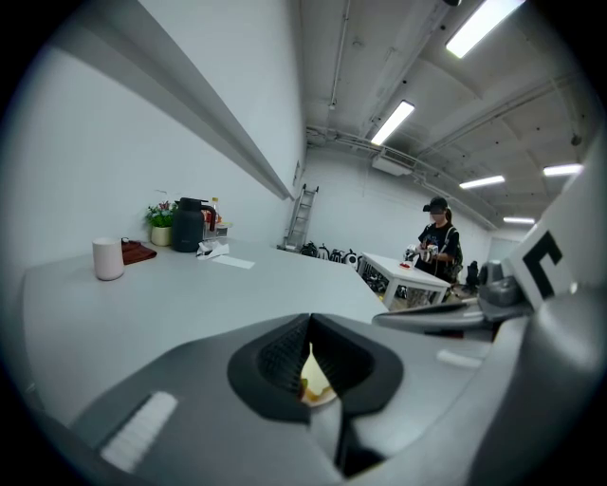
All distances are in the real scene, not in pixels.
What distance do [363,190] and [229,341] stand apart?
3907mm

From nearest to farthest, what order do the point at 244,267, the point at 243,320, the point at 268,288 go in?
1. the point at 243,320
2. the point at 268,288
3. the point at 244,267

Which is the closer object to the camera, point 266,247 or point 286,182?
point 266,247

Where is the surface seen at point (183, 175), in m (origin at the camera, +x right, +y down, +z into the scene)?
(-0.617, -0.347, 0.558)

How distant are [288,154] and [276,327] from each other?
87.27 inches

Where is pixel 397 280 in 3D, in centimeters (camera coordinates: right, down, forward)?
(62.9, 25.3, 85.5)

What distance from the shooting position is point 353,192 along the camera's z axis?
338.0cm

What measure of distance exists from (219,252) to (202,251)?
0.071 m

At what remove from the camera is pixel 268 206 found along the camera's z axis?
2.002 m

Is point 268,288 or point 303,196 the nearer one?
point 268,288

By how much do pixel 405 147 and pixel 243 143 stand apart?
3659mm

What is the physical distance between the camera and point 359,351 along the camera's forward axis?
0.188 feet

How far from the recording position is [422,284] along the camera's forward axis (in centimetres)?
84.5

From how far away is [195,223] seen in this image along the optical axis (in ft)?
1.614

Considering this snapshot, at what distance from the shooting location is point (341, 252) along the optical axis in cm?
351.4

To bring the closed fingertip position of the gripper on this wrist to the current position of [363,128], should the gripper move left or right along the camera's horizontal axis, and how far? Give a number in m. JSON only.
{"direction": "right", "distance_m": 1.173}

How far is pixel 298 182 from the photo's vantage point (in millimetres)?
3183

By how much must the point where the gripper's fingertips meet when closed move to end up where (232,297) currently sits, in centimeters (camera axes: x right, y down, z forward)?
(-18.2, 7.9, 20.3)

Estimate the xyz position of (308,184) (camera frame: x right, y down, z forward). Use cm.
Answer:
(9.5, -145.3, 339.0)

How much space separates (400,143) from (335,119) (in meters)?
1.629

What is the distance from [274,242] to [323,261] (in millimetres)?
2038

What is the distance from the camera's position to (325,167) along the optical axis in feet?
10.949

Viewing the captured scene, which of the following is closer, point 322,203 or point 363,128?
point 363,128

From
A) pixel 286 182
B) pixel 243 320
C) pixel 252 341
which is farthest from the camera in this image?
pixel 286 182

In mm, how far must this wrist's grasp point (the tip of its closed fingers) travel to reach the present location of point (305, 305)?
271

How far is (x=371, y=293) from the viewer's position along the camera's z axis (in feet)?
1.649

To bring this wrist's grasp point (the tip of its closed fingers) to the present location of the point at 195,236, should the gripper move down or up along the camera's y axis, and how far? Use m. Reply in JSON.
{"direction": "up", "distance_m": 0.079}
